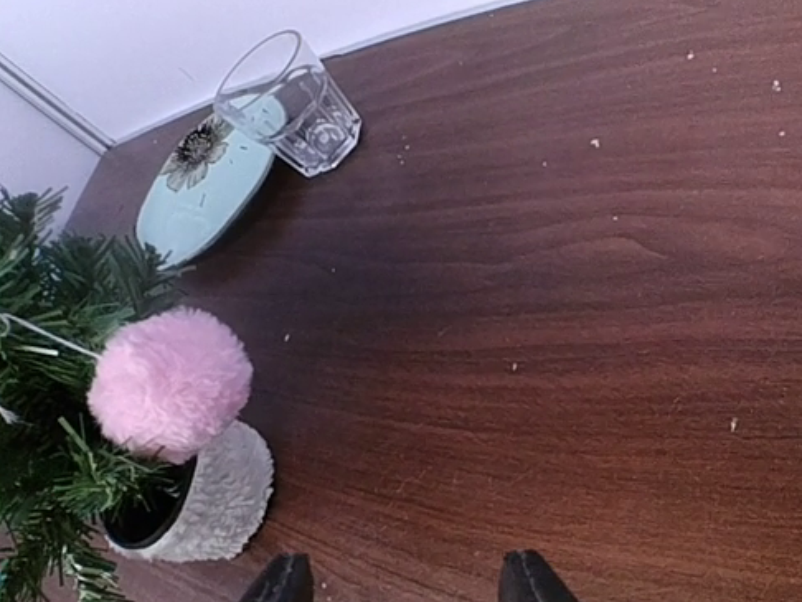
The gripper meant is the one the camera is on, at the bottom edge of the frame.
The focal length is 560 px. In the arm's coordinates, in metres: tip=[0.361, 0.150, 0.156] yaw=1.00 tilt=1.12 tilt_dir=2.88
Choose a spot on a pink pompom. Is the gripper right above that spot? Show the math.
Pink pompom: pixel (174, 375)
Going straight down, the gripper lands at: (594, 592)
Offset right in the picture ≈ -0.085 m
Offset up in the picture ≈ 0.064 m
Picture right, in the arm's axes = (cos(yaw), sin(yaw)) = (cos(1.00), sin(1.00)) = (0.540, 0.841)
Picture up, in the arm's axes = (-sin(yaw), cos(yaw)) = (-0.841, 0.540)
Move = offset right × picture right + offset up × picture up = -0.085 × (0.540, 0.841) + 0.064 × (-0.841, 0.540) = (-0.100, -0.037) m
New position = tip + move = (0.361, 0.150) + (-0.100, -0.037) = (0.261, 0.113) m
Length of the move = √((-0.100)² + (-0.037)²) = 0.107 m
Lined up (within 0.02 m)? 0.107 ≥ 0.02, so no
